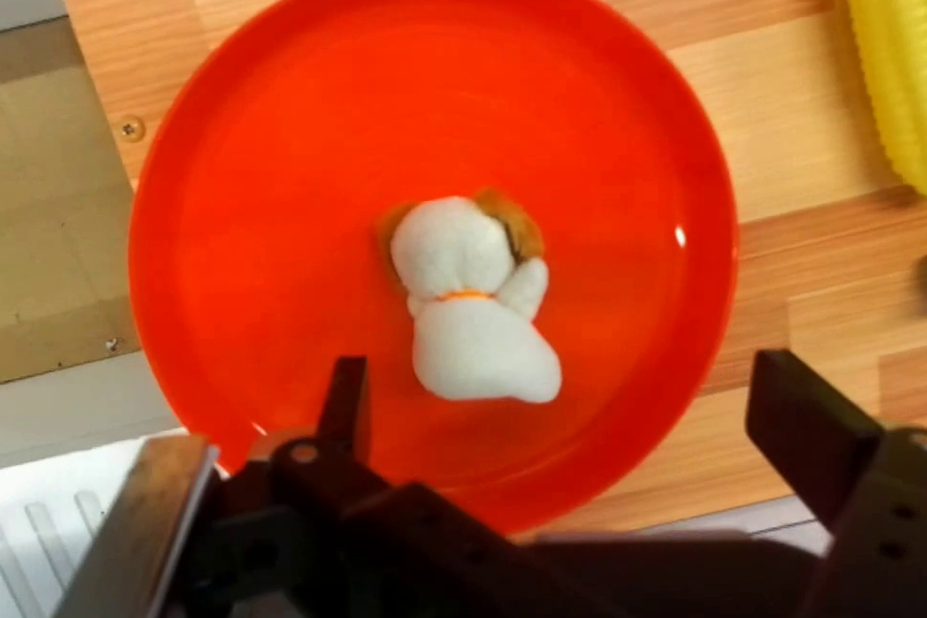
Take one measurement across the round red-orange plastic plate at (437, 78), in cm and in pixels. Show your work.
True size ≈ 18.4 cm
Opposite edges: (145, 167), (729, 299)
Size in pixels = √((729 - 145)² + (299 - 167)²) = 599 px
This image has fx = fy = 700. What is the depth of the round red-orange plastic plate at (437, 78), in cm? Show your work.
Depth = focal length · true size / size in pixels = 700 · 18.4 / 599 = 21.5 cm
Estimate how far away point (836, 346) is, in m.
0.25
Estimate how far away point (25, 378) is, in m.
0.35
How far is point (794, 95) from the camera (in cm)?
22.5
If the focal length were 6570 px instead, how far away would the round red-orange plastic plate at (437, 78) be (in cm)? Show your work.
Depth = focal length · true size / size in pixels = 6570 · 18.4 / 599 = 201.8 cm
